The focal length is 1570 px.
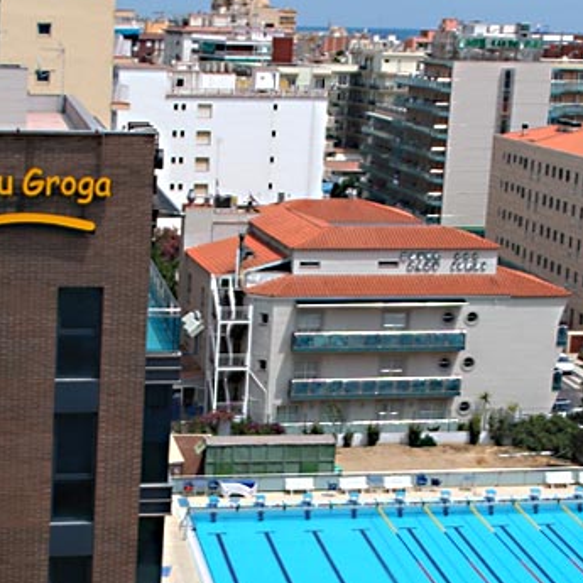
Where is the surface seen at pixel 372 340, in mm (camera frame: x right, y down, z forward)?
(2685, 1621, 52001)

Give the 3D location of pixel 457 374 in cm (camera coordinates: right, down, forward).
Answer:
(570, 284, 5384)

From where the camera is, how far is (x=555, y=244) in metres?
78.8

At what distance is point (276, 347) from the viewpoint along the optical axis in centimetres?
5167

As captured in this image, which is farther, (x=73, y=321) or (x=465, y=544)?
(x=465, y=544)

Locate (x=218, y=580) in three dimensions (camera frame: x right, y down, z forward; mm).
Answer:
(-1827, 7226, 39127)

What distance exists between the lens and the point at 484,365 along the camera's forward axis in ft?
177

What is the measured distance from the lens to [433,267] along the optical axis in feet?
178

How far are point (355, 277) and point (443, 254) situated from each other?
11.0 feet

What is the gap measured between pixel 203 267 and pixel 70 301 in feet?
119

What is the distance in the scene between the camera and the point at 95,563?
808 inches

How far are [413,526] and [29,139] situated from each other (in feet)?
87.2

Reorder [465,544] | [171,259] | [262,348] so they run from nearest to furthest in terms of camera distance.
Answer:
[465,544] < [262,348] < [171,259]

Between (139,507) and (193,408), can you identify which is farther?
(193,408)

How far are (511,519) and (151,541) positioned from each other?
78.9ft

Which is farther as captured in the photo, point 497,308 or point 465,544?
point 497,308

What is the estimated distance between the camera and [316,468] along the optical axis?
48.0m

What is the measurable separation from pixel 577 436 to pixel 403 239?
930 centimetres

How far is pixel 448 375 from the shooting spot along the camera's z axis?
176 ft

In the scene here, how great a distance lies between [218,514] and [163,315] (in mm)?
22969

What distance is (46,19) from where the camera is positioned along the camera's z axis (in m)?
56.7

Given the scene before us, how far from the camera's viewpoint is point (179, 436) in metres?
49.3

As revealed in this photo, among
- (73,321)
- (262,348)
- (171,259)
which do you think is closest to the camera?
(73,321)
